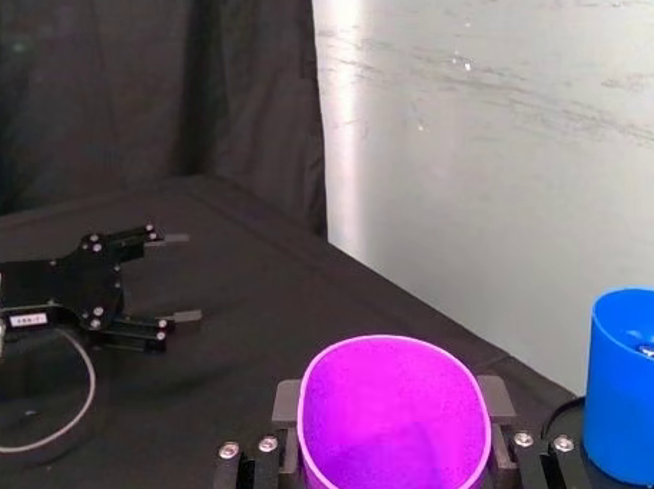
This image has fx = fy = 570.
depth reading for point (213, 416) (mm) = 449
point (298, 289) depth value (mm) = 615
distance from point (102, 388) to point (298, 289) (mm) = 219
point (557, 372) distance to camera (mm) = 850
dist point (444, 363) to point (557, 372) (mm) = 777
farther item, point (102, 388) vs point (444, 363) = point (102, 388)
